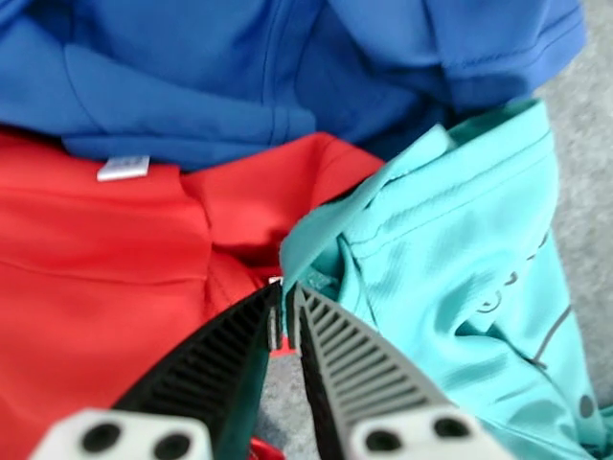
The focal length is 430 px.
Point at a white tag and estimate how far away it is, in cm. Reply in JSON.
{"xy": [118, 168], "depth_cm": 13.2}
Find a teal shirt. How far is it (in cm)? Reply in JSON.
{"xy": [439, 253], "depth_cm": 15.7}
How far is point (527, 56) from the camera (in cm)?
15.5
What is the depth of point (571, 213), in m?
0.20
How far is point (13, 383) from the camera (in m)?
0.12
